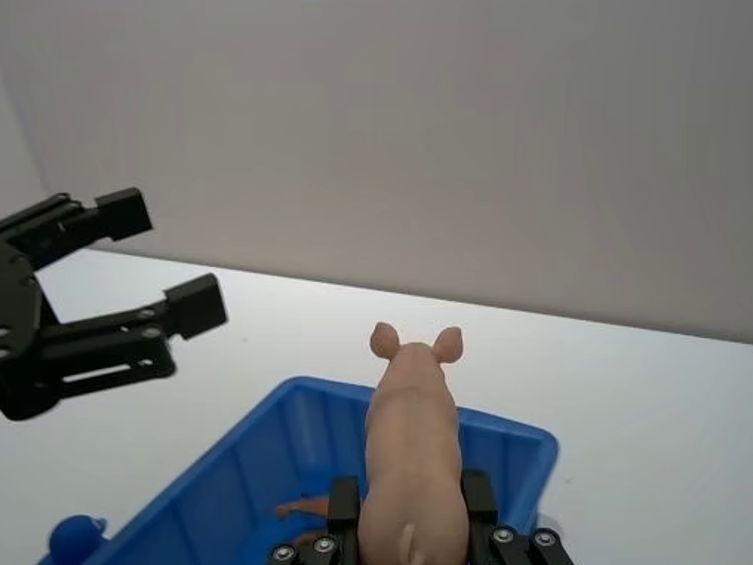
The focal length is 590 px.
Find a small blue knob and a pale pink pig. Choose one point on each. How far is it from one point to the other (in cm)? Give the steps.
Small blue knob: pixel (71, 540), depth ≈ 33.0 cm
Pale pink pig: pixel (411, 461), depth ≈ 15.2 cm
Difference across the image ≈ 20.5 cm
Depth difference = 33.0 - 15.2 = 17.8 cm
Distance = √(difference across the image² + depth difference²) = √(20.5² + 17.8²) = 27.1 cm
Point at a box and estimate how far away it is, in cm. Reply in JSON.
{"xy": [322, 433], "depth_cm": 39.3}
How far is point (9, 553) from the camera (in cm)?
38.1
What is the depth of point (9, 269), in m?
0.207
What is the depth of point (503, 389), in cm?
47.8
